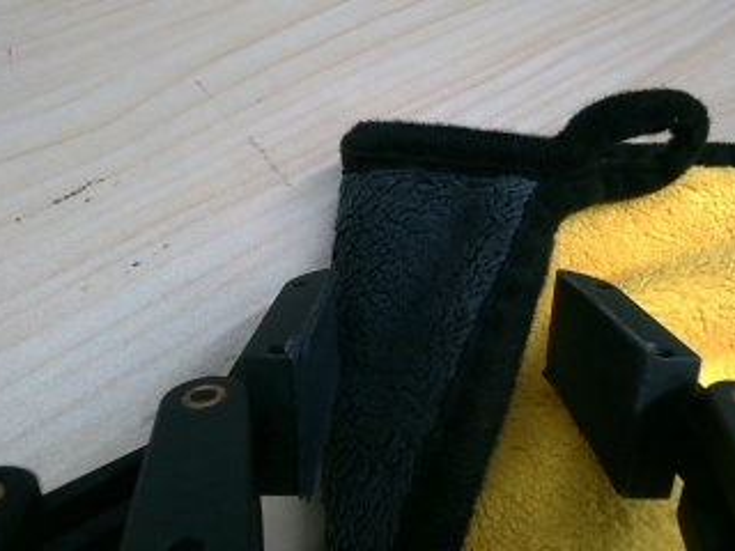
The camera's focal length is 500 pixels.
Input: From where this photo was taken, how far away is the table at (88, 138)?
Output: 13.6 centimeters
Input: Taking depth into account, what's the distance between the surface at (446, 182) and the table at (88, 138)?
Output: 10.0 centimeters
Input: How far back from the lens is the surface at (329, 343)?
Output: 8.6 centimeters
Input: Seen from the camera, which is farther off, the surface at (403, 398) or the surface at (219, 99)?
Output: the surface at (219, 99)
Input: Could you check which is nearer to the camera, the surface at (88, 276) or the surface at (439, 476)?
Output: the surface at (439, 476)
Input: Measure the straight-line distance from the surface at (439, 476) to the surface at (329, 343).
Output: 2.8 centimeters
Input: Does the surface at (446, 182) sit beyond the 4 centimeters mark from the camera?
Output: yes
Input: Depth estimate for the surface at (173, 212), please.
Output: 12.8 centimeters
